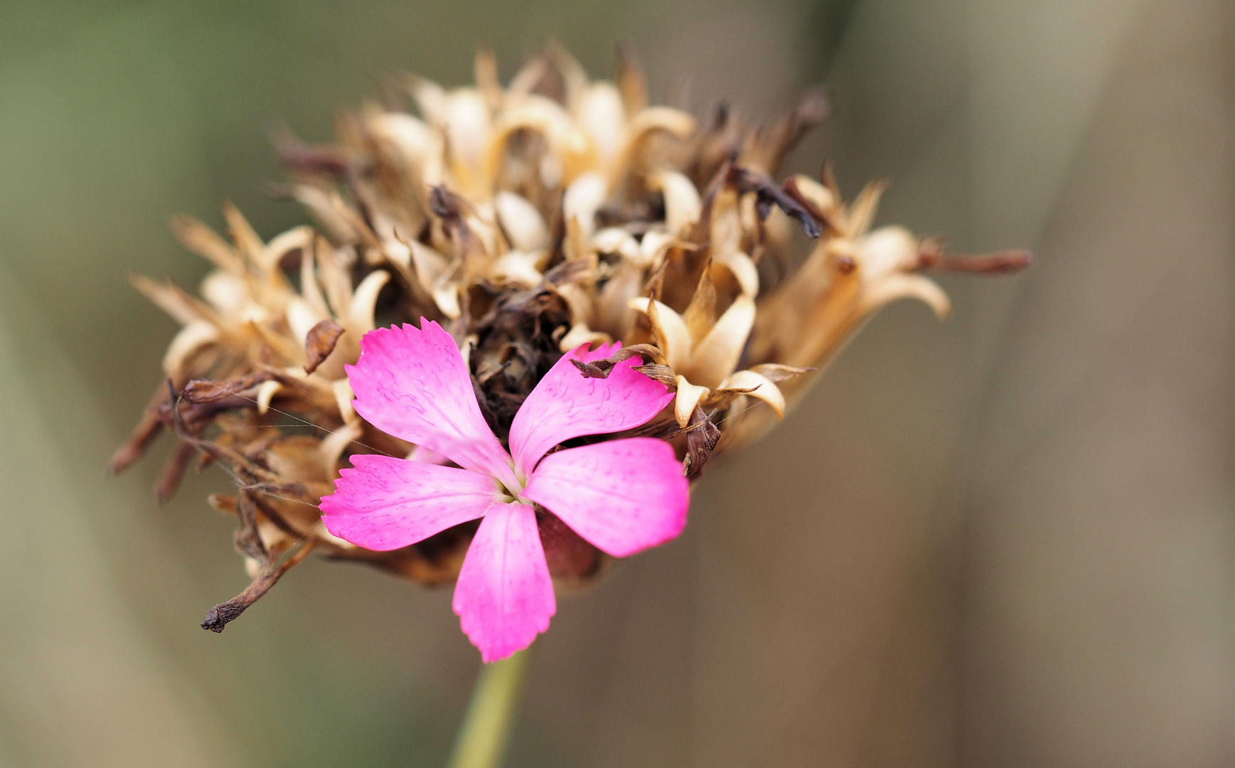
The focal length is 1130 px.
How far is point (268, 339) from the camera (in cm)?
7.5
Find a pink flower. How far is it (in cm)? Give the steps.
Location: (504, 481)
Edge pixels: (353, 456), (684, 510)
Size in the image = sqrt((684 - 353)**2 + (510 - 456)**2) = 335 px
True size ~ 1.7 cm
Distance from the camera = focal length * true size / size in the image = 1130 * 1.7 / 335 = 5.7 cm
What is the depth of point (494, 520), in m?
0.058
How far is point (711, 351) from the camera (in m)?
0.069
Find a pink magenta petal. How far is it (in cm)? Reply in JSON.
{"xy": [403, 500], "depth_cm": 5.8}
